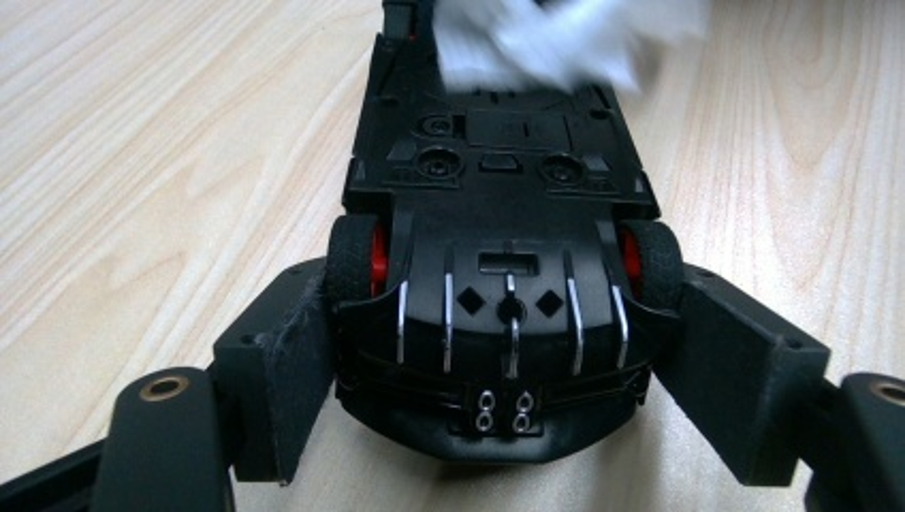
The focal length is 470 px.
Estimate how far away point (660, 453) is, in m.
0.10
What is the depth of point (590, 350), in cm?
7.3
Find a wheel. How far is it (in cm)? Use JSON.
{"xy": [649, 244], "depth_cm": 8.2}
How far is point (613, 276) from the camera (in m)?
0.08
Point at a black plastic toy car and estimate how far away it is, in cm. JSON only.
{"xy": [504, 254], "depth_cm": 7.9}
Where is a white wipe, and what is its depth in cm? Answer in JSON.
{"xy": [517, 45], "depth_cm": 10.7}
